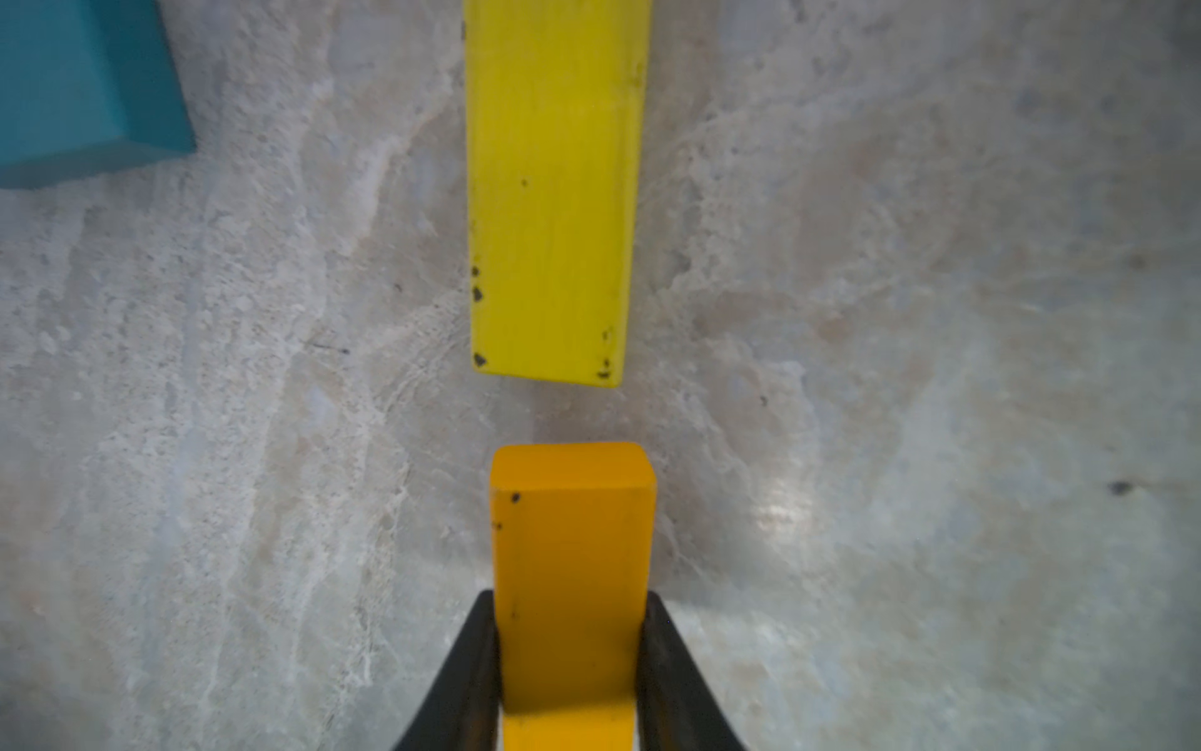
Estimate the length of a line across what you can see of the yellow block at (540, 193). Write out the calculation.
True size ≈ 2.9 cm
Edge pixels: (468, 193), (636, 193)
Size in pixels = 636 − 468 = 168 px
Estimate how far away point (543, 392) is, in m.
0.096
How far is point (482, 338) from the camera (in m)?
0.079
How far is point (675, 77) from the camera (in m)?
0.076
